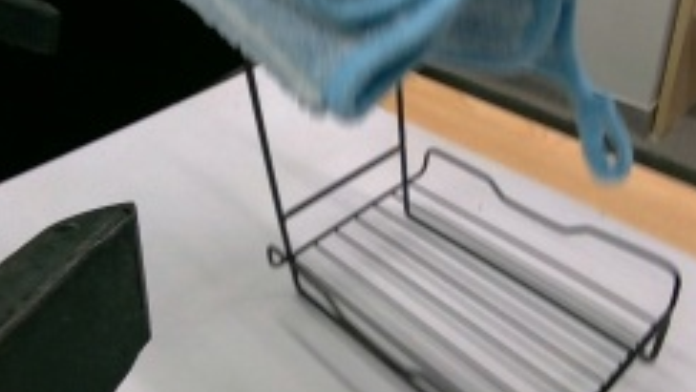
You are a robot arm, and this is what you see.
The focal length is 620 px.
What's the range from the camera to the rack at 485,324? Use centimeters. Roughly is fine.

Close to 38 cm.

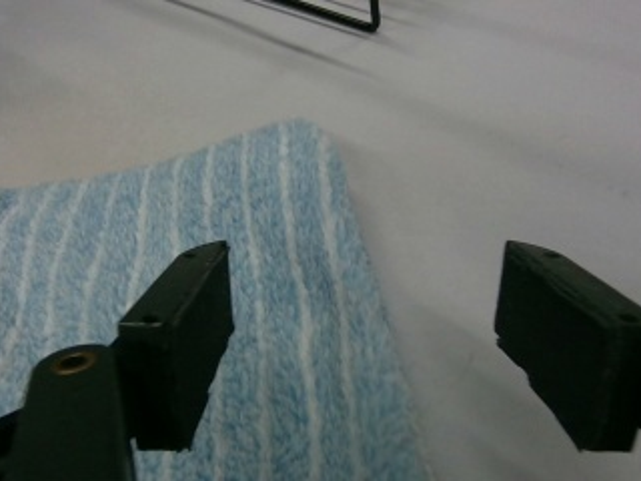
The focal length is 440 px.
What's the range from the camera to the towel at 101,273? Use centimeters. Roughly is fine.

Close to 15 cm.

